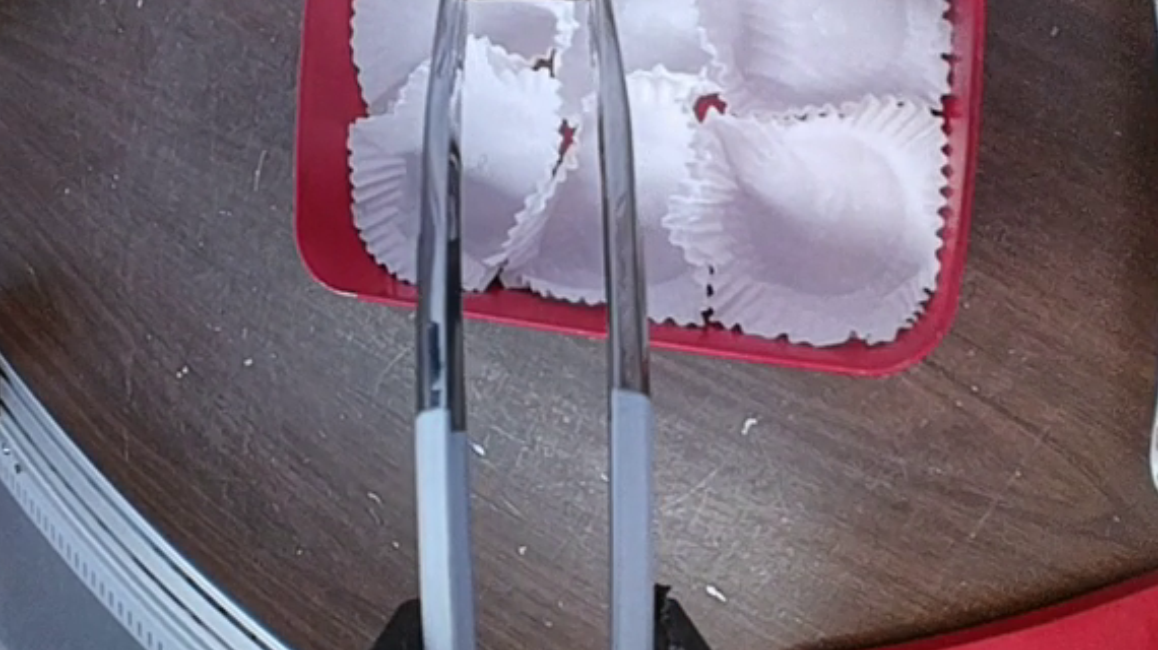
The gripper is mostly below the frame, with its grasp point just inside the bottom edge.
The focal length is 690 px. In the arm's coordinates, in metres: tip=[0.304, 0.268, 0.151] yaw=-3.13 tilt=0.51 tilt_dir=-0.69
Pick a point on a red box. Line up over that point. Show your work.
Red box: pixel (332, 250)
Where the gripper would land: (541, 630)
Error right in the picture: about -0.108 m
Error up in the picture: about 0.048 m
Picture right, in the arm's axes = (cos(yaw), sin(yaw)) = (cos(-3.13), sin(-3.13)) = (-1.000, -0.012)
Picture up, in the arm's axes = (-sin(yaw), cos(yaw)) = (0.012, -1.000)
Move = error right * picture right + error up * picture up = -0.108 * (-1.000, -0.012) + 0.048 * (0.012, -1.000) = (0.109, -0.047) m
Goal = tip + move = (0.304, 0.268) + (0.109, -0.047) = (0.413, 0.221) m
Distance to move = sqrt(0.109^2 + (-0.047)^2) = 0.119 m
Lined up before the move (within 0.02 m)? 0.119 >= 0.02, so no
